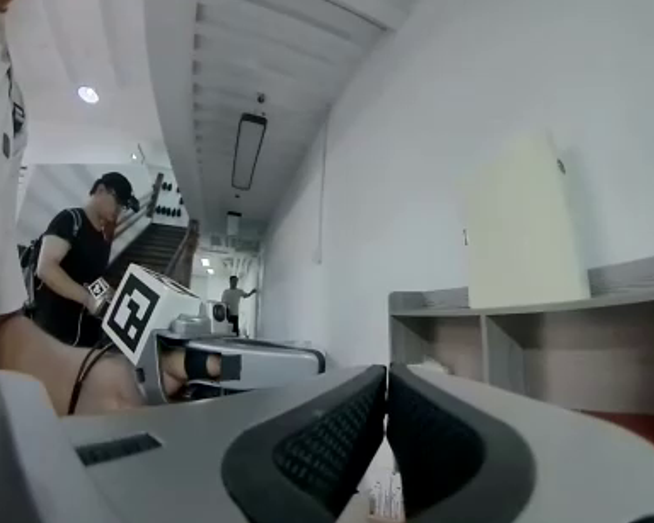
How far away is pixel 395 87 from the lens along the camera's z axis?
1.034m

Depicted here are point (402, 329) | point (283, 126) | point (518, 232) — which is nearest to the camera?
point (518, 232)

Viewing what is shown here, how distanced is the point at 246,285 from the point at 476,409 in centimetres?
558.8

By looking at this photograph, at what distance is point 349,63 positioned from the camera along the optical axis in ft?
5.116

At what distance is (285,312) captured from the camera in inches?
104.92

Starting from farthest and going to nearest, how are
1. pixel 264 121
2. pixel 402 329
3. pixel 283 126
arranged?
1. pixel 283 126
2. pixel 264 121
3. pixel 402 329

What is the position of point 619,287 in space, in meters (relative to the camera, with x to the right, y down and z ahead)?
(0.476, 0.056, 0.256)

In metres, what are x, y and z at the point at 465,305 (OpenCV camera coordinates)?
(0.345, 0.119, 0.583)

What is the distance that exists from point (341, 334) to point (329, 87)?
181.4 centimetres

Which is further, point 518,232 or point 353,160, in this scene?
point 353,160

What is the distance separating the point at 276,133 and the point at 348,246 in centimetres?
171.9

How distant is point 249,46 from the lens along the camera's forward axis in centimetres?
148.4

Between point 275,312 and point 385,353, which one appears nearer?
point 385,353

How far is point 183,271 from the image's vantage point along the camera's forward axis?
392.6 centimetres

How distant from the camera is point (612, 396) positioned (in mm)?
246

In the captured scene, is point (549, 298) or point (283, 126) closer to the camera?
point (549, 298)

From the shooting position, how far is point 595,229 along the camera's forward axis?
300 millimetres

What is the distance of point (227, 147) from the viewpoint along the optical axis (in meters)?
2.699

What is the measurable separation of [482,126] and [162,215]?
6.592 m

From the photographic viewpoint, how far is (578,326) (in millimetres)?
325

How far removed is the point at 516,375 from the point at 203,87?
2646 mm

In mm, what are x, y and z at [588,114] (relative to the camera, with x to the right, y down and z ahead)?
(502, -293, 292)

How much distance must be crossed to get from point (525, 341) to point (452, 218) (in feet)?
1.272
